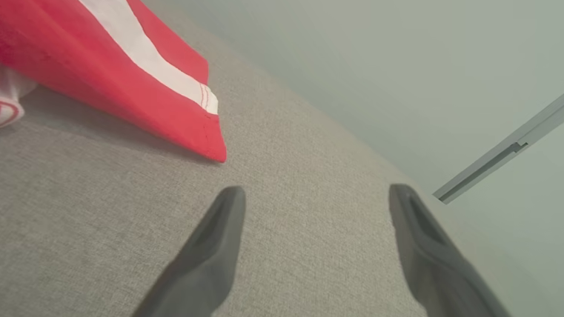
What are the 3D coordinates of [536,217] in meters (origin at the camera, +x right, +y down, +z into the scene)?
(0.704, 0.163, 0.931)

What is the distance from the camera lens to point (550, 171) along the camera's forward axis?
2.774 ft

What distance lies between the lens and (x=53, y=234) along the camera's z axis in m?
0.188

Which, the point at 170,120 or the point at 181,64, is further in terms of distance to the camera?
the point at 181,64

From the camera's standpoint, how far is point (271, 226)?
275mm

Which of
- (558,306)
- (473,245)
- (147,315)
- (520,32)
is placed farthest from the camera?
(558,306)

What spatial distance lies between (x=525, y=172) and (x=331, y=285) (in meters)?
0.824

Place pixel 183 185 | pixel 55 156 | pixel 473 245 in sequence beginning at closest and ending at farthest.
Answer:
pixel 55 156, pixel 183 185, pixel 473 245

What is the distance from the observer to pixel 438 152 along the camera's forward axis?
0.860 meters

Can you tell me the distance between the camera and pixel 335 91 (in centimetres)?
80.3

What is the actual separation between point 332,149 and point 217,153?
0.186 meters

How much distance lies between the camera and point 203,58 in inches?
14.11

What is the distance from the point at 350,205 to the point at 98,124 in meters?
0.229

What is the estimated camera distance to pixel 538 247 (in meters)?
0.989

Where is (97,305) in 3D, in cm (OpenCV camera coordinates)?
(-8.8, 7.0, 18.0)

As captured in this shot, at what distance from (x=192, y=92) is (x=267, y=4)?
486 millimetres

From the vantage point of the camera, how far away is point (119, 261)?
7.80 inches

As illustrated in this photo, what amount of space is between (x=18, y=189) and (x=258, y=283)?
0.140 meters

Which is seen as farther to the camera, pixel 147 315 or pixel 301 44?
pixel 301 44

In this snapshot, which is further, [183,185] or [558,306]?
[558,306]

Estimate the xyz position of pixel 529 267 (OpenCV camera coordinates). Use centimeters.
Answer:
(77.0, 34.2, 104.2)

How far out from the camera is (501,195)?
0.905 metres

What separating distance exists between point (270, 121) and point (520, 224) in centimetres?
91.6
